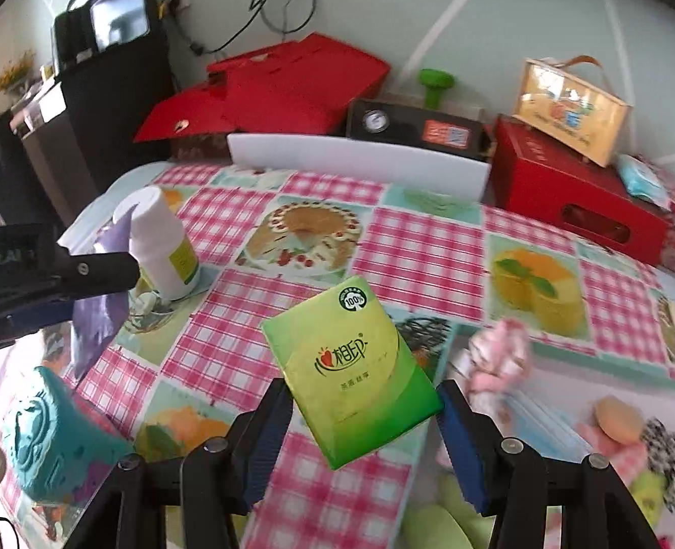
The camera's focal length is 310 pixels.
Q1. how far the spot at (113,382) from the spot at (334,506)
Options: 10.8 centimeters | 21.7 centimeters | 43.3 centimeters
A1. 21.7 centimeters

Q2. Estimate the camera's range to the spot at (334,506).
Options: 15.3 centimeters | 29.5 centimeters
A2. 15.3 centimeters

Q3. Assess if the spot at (106,401) is at a larger distance from the camera than the spot at (173,296).
Options: No | Yes
A3. No

Q4. Work out how far the spot at (253,293) is from the camera's viewpoint.
Options: 27.4 centimeters | 12.7 centimeters
A4. 27.4 centimeters

Q5. What's the range from the camera to the spot at (113,382)?
Options: 43.1 centimeters | 86.5 centimeters | 21.5 centimeters
A5. 21.5 centimeters

Q6. From this vantage point, how far off is the spot at (368,521)?
Options: 26.7 centimeters | 14.4 centimeters
A6. 14.4 centimeters

Q7. what depth is the spot at (463,138) at
Options: 66.1 centimeters | 36.4 centimeters
A7. 36.4 centimeters

